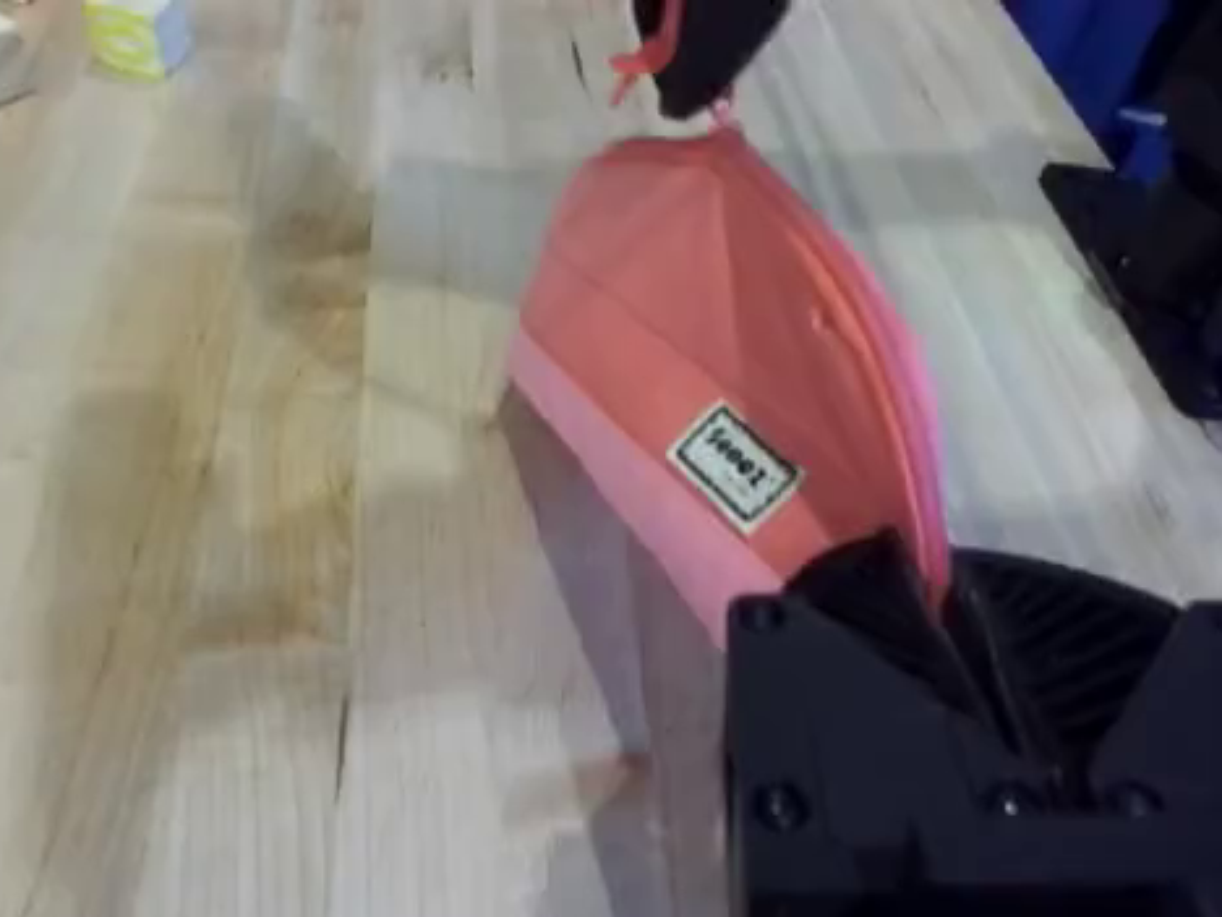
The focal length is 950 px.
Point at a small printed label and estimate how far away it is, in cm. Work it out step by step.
Position in the image: (742, 474)
Edges: (708, 494), (760, 440)
Apparent size = sqrt((760 - 708)^2 + (494 - 440)^2) = 75 px
Physical size ≈ 1.8 cm
Depth = focal length * physical size / apparent size = 950 * 1.8 / 75 = 22.8 cm
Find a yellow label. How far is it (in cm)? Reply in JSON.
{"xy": [121, 56], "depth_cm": 42.1}
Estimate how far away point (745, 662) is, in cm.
13.6
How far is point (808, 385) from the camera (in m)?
0.214
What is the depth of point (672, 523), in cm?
23.0
